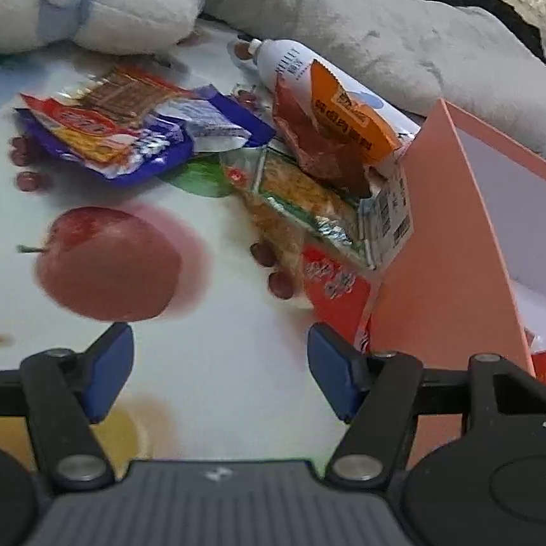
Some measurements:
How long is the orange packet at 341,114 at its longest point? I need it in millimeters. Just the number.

86

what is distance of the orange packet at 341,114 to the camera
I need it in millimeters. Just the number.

373

